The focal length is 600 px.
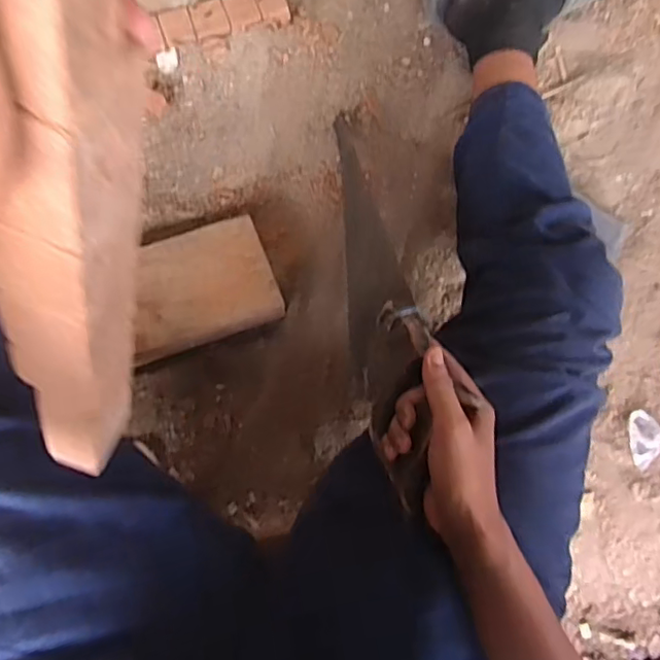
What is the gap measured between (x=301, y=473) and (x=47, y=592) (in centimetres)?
29.7

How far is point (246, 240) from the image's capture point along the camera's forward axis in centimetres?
66.8

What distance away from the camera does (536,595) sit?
386mm

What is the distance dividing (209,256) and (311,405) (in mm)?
201

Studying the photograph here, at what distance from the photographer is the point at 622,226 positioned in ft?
2.47

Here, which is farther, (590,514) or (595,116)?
(595,116)

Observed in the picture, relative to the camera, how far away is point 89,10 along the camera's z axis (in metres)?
0.15

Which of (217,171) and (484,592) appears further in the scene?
(217,171)

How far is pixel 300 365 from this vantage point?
2.290ft

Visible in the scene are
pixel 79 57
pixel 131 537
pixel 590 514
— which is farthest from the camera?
pixel 590 514

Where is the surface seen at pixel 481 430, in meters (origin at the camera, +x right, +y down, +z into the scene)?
(0.107, 0.071, 0.416)

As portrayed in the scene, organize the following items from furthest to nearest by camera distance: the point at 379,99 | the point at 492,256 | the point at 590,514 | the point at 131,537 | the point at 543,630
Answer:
the point at 379,99 > the point at 590,514 > the point at 492,256 > the point at 131,537 > the point at 543,630

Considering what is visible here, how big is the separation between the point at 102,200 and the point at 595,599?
0.71 metres

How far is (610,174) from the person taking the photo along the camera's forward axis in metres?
0.76

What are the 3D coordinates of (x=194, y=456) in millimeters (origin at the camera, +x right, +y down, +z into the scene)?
(-152, 142, 676)

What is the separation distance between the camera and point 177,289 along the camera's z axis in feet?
2.13

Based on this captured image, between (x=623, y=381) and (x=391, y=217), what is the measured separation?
0.35m

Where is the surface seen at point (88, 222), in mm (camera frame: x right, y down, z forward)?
(-84, -37, 211)

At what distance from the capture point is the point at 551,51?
76.3cm

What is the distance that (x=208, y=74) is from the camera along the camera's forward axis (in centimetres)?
72.4

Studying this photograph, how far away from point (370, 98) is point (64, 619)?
63.8 cm

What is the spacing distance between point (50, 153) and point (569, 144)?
2.427 ft

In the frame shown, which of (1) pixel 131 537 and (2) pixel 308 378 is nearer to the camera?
(1) pixel 131 537
